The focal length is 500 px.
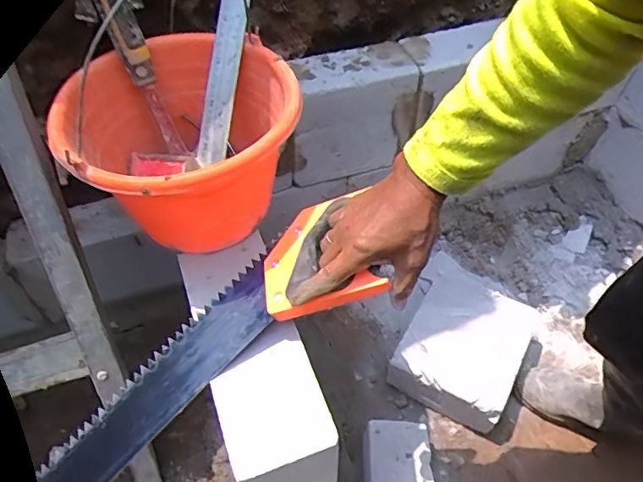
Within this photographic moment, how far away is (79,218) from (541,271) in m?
0.972

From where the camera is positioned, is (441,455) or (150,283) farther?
(150,283)

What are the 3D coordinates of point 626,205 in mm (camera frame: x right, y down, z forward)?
(701, -83, 1158)

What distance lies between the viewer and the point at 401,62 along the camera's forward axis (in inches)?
33.80

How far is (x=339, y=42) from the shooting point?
987 millimetres

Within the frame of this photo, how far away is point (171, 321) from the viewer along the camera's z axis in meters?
1.061

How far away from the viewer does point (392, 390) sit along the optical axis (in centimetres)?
98.2

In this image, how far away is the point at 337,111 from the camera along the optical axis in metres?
0.846

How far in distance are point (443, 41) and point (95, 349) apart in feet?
2.497

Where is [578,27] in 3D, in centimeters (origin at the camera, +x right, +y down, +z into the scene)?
(17.3, -14.4, 33.9)

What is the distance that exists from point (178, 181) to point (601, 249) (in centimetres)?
104.0

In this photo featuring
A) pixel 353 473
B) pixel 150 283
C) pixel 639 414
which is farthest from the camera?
pixel 150 283

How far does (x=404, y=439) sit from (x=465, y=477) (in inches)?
5.32

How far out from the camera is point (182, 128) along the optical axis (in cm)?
63.7

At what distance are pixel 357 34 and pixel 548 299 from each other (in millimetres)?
684

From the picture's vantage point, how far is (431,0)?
968 mm

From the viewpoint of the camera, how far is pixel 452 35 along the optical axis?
924 millimetres

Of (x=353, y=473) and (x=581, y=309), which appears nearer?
(x=353, y=473)

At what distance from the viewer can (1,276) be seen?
0.864m

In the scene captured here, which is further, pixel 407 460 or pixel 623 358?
pixel 407 460

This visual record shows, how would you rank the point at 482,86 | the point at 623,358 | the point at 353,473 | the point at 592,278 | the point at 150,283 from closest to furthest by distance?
the point at 482,86
the point at 623,358
the point at 353,473
the point at 150,283
the point at 592,278

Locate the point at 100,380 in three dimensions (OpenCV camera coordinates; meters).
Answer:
(-0.304, 0.193, 0.693)

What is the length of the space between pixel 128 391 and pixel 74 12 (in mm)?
511
